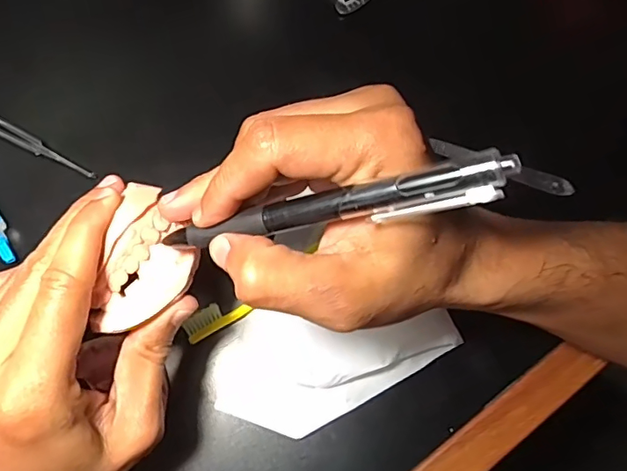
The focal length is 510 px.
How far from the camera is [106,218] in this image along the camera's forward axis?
0.691 feet

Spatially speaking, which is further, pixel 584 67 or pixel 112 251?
pixel 584 67

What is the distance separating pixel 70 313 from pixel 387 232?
0.12 metres

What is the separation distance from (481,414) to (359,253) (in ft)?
0.54

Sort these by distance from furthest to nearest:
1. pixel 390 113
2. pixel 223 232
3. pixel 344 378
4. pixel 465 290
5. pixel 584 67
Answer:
pixel 584 67 > pixel 344 378 > pixel 465 290 > pixel 223 232 > pixel 390 113

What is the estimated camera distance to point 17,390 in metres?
0.18

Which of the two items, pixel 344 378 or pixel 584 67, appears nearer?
pixel 344 378

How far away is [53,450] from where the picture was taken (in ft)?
0.63

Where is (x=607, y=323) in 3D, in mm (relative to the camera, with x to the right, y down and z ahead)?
(135, 40, 245)

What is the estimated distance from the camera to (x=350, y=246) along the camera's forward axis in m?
0.19

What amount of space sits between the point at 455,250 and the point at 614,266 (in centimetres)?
8.3

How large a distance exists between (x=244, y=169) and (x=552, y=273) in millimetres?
140

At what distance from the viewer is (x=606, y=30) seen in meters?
0.54

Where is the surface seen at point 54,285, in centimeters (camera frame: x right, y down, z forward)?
(-9.8, 1.9, 19.2)

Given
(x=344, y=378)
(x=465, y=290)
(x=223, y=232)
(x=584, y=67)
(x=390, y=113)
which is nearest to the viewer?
(x=390, y=113)

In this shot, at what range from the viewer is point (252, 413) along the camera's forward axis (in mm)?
297

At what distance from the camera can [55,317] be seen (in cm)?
19.1

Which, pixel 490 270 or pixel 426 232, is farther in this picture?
pixel 490 270

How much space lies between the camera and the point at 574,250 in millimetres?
230

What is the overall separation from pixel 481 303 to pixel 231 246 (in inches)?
4.24

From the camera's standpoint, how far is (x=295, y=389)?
11.93 inches

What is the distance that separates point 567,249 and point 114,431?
0.684ft

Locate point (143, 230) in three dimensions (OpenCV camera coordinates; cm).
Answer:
(-7.4, -0.3, 22.0)
